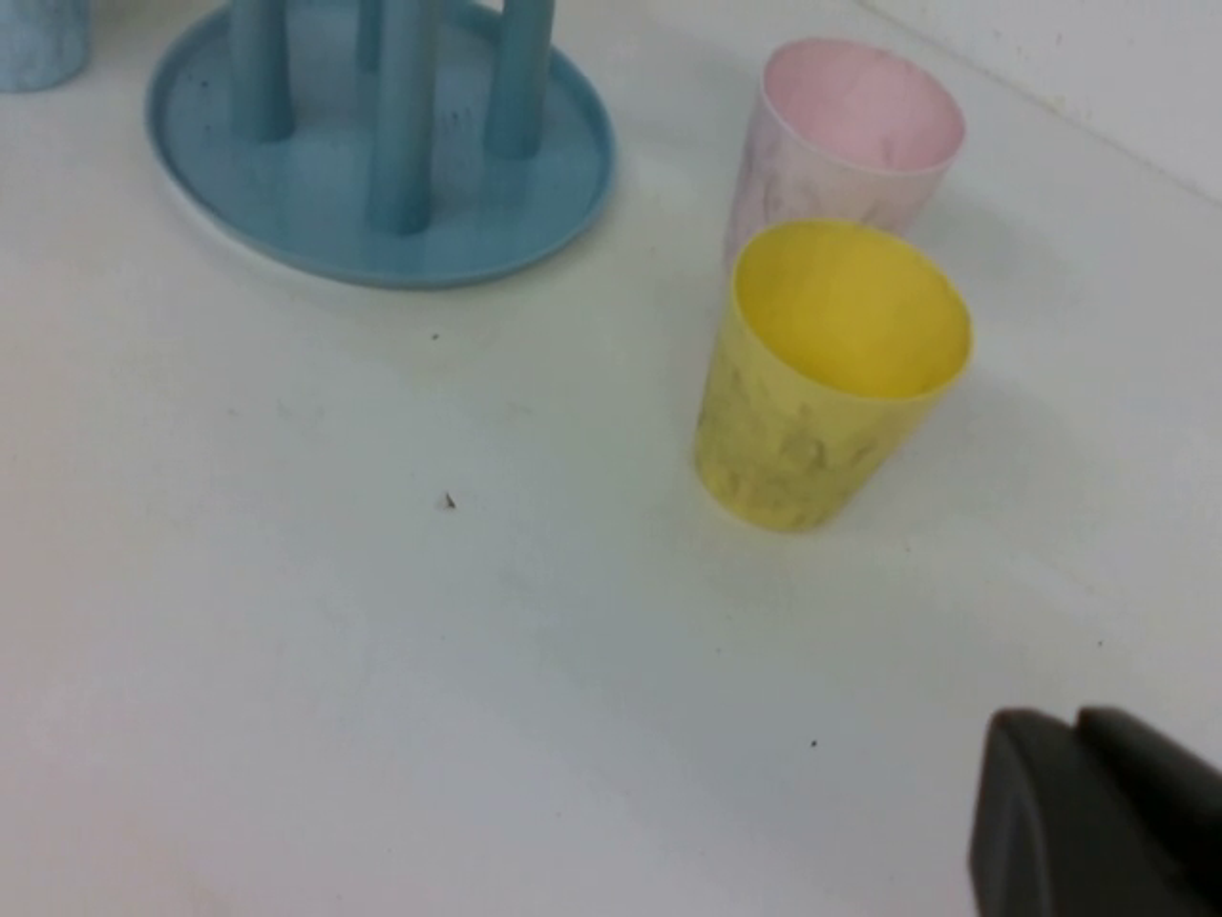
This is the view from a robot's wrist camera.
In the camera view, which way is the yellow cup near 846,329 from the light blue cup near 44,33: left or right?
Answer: right
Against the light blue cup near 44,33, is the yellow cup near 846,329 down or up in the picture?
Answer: down
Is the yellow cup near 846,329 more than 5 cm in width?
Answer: yes
